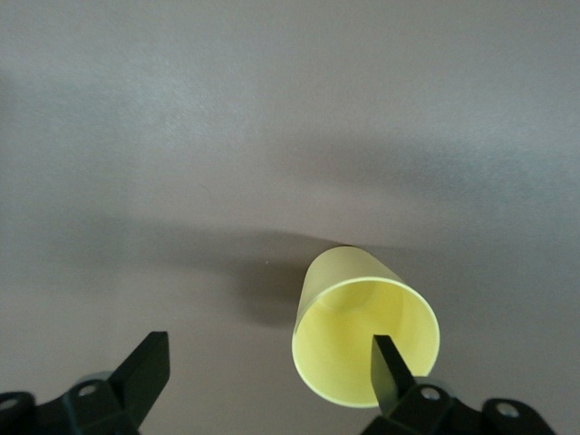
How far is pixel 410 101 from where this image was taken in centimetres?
22.9

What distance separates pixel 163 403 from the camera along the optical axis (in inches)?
11.21

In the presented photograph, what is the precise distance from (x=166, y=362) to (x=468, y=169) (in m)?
0.218

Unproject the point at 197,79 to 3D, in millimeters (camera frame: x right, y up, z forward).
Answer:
(-62, 92, 226)

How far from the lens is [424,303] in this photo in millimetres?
174

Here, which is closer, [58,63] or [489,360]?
[58,63]

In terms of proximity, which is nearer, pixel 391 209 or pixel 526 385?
pixel 391 209

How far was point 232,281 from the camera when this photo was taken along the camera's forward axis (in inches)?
10.18

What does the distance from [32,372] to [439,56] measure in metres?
0.381

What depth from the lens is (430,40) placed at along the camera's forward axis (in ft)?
0.721

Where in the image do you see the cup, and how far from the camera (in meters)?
(364, 338), 0.237 meters

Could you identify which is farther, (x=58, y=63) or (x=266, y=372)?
(x=266, y=372)

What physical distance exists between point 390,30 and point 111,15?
0.174 m

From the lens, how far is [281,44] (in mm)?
221

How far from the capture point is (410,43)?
0.220 metres

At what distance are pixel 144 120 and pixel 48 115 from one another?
2.52 inches

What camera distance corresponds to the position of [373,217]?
247 mm

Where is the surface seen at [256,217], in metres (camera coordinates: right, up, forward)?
(-0.025, 0.002, 0.247)
